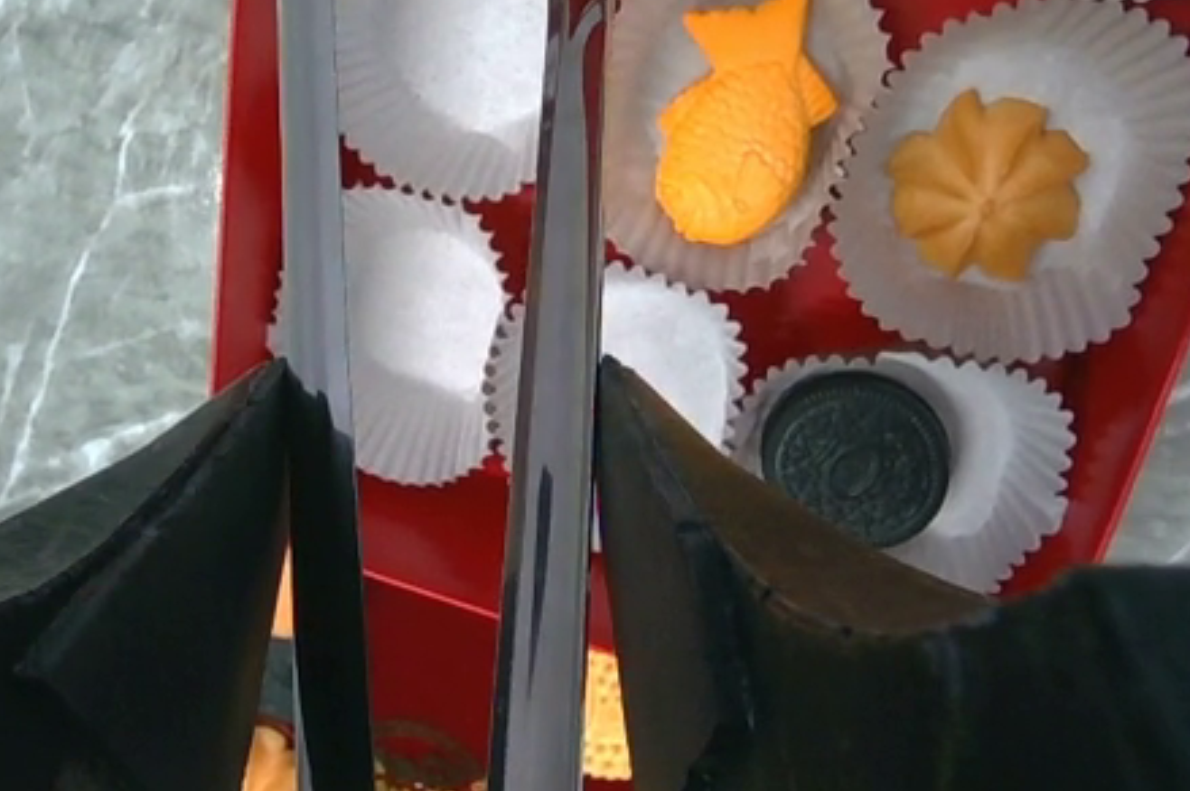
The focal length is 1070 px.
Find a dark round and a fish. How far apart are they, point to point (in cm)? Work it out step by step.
Dark round: at (855, 442), depth ≈ 26.2 cm
Fish: at (735, 158), depth ≈ 24.9 cm
Gap across the image ≈ 7.6 cm
Depth gap = 26.2 − 24.9 = 1.3 cm
Straight-line distance = √(gap across the image² + depth gap²) = √(7.6² + 1.3²) = 7.7 cm
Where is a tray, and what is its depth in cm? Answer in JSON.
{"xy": [435, 543], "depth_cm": 27.6}
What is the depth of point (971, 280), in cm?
24.4
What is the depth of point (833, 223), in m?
0.25
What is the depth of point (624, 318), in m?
0.27
